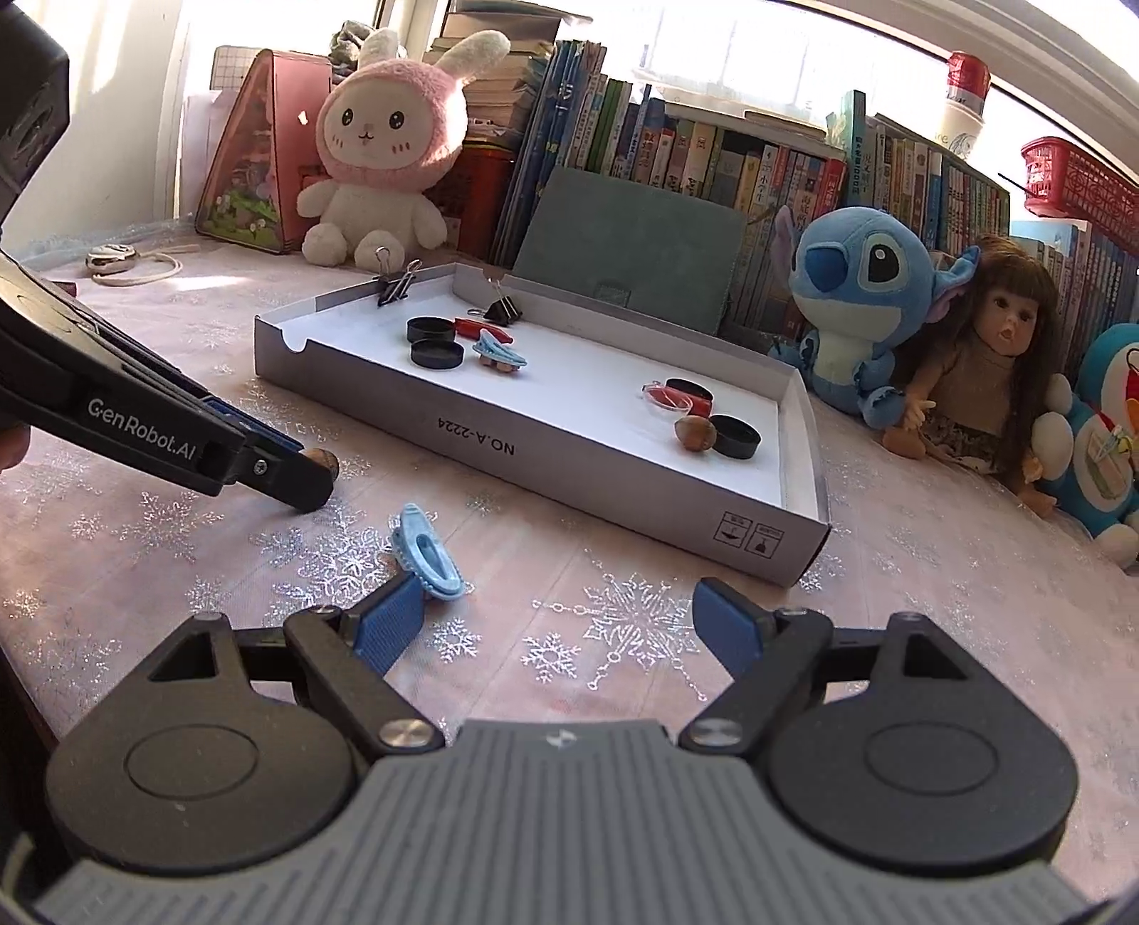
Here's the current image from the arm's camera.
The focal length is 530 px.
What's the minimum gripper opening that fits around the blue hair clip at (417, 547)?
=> Approx. 0.015 meters.
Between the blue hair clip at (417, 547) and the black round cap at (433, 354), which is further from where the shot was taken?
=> The black round cap.
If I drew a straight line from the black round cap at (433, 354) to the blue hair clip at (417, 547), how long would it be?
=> Approx. 0.180 meters.
